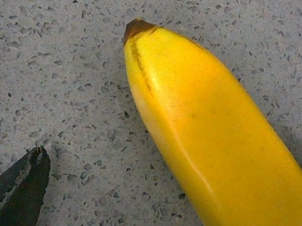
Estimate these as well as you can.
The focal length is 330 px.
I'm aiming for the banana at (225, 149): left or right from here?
Right.
